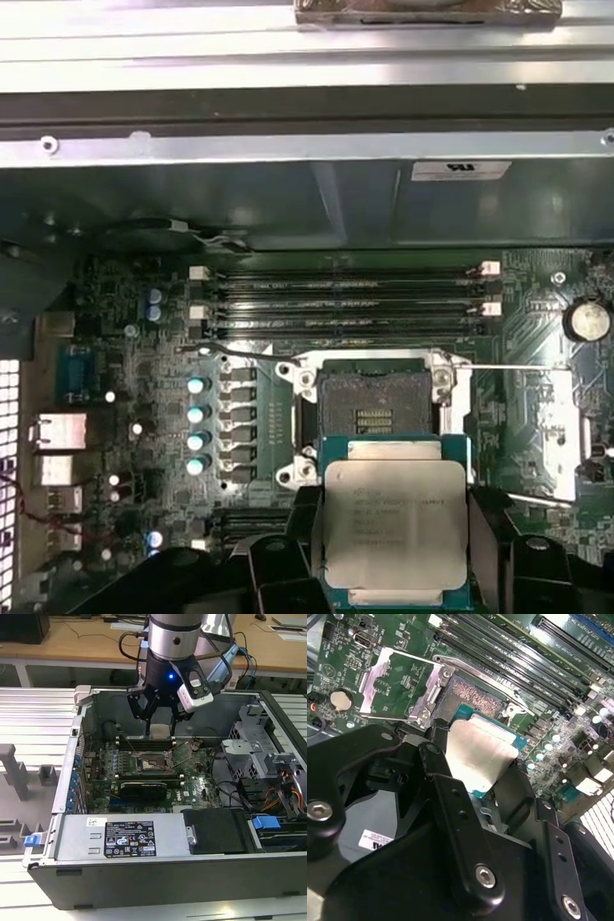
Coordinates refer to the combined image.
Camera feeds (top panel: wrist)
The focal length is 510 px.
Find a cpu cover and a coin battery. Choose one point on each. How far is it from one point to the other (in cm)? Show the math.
Cpu cover: pixel (444, 383), depth ≈ 25.9 cm
Coin battery: pixel (587, 316), depth ≈ 26.3 cm
Difference in the image plane ≈ 8.2 cm
Depth difference = 26.3 − 25.9 = 0.4 cm
Distance = √(difference in the image plane² + depth difference²) = √(8.2² + 0.4²) = 8.2 cm
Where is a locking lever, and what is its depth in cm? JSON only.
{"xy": [234, 349], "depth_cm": 26.8}
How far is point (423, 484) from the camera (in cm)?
15.3
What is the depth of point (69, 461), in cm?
23.7
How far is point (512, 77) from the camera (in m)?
0.301
